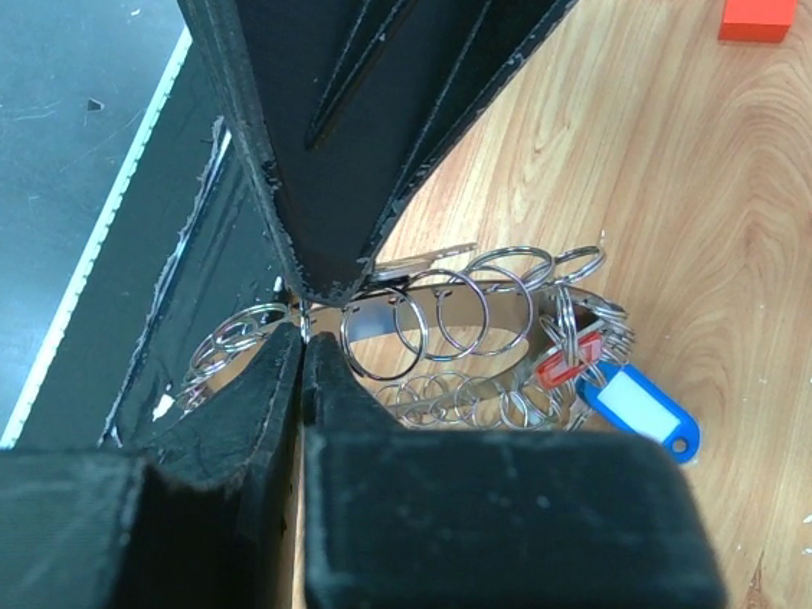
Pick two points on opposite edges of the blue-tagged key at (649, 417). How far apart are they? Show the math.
True size ≈ 4.2 cm
Edge pixels: (608, 382), (694, 456)
Apparent size = √((694 - 608)² + (456 - 382)²) = 113 px
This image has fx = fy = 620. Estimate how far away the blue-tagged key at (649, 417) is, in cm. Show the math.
Distance from the camera = focal length × true size / apparent size = 620 × 4.2 / 113 = 23.0 cm
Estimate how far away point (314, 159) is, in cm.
10.7
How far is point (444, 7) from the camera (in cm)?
10.3
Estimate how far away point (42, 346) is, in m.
0.354
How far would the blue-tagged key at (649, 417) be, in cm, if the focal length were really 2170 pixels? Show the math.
Distance from the camera = focal length × true size / apparent size = 2170 × 4.2 / 113 = 80.7 cm
